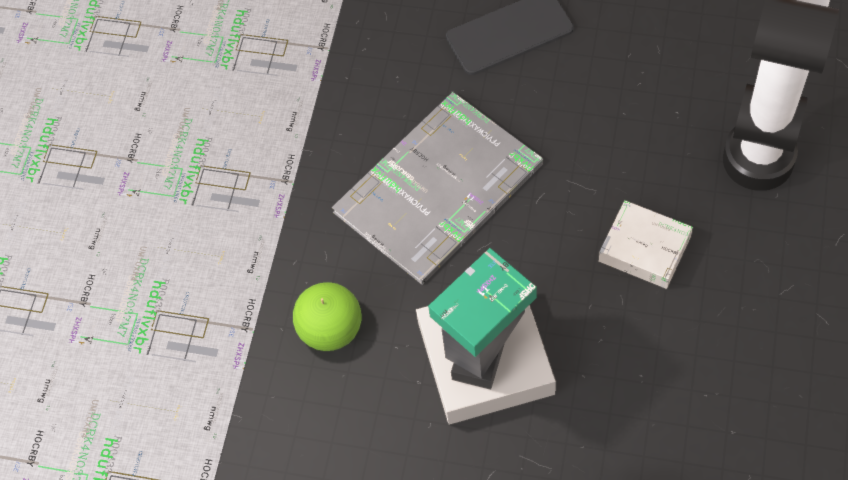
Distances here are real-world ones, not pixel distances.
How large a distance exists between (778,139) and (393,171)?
445mm

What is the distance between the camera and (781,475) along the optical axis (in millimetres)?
1523

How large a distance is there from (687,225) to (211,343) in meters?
1.01

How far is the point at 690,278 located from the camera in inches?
64.35

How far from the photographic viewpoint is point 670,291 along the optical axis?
1629 mm

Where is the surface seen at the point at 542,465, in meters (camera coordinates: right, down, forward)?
(0.127, 0.242, 1.545)

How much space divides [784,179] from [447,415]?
486mm

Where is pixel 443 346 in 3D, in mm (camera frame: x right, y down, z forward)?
(21, 116, 1573)

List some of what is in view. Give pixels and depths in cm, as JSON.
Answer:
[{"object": "box", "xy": [645, 244], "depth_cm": 162.8}]

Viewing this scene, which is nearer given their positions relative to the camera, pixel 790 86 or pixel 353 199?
pixel 790 86

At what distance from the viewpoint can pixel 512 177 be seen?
5.561 feet

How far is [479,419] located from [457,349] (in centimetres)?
11.8

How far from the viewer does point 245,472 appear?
156.3cm

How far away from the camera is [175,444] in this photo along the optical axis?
231.2 cm

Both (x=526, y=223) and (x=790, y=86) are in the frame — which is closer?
(x=790, y=86)

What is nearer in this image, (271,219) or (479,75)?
(479,75)

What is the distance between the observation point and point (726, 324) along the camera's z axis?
160.6cm

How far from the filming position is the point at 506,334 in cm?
153.0
